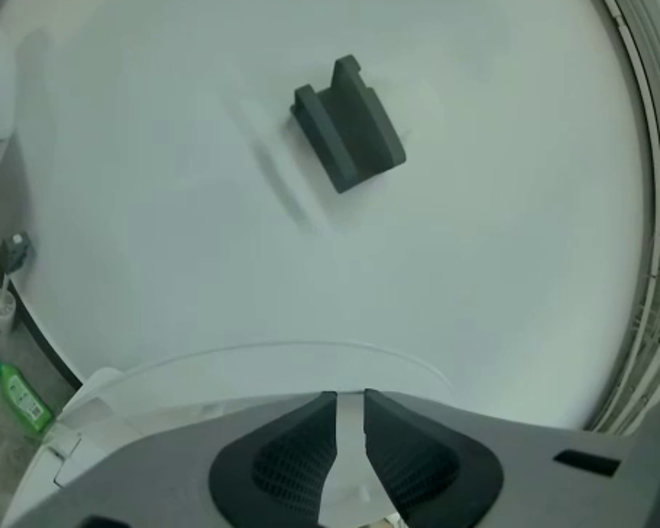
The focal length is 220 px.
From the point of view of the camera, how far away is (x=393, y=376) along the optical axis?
49.8cm

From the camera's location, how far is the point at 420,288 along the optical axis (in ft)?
1.453

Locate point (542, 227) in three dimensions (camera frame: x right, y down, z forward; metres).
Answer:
(0.558, -0.109, 0.437)

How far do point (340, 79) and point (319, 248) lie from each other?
274 mm

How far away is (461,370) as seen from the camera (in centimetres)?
52.3

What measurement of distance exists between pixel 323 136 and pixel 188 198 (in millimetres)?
257

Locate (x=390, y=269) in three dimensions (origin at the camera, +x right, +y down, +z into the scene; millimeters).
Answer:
(119, 11, 426)

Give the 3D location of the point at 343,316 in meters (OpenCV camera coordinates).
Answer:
(0.028, 0.107, 0.441)

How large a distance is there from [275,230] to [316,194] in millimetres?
95

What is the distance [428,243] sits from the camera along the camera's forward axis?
16.50 inches

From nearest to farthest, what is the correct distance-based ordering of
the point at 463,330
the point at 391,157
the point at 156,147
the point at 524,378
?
1. the point at 391,157
2. the point at 156,147
3. the point at 463,330
4. the point at 524,378

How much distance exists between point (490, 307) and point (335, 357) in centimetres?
41.5

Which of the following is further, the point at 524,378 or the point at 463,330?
the point at 524,378

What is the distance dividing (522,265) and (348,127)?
1.760 ft

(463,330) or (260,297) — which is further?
(463,330)

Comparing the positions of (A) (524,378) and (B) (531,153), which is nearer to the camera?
(B) (531,153)

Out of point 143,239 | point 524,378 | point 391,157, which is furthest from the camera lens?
point 524,378

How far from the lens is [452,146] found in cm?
37.2

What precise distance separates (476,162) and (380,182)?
218 mm

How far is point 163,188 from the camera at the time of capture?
345 mm

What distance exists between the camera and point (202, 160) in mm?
343

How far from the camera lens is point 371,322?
1.479ft

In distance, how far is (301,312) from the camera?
1.408 feet
